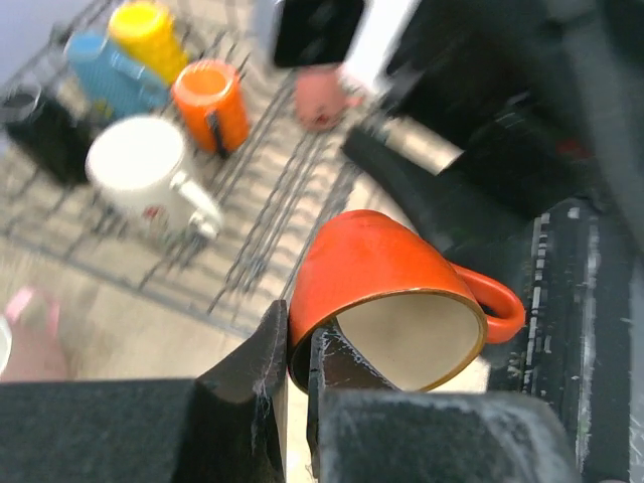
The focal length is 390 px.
Determine whether point (317, 222) is positioned at a distance of less than 220 mm from the camera.
Answer:
no
Estimate the camera's range to point (439, 115). Report lengths in millimeters. A rough figure will do.
Answer:
It's about 176 mm away.
Give the depth of point (578, 120) relative to the camera. Report lengths in millimeters. A rough figure will do.
Answer:
Maybe 105 mm.
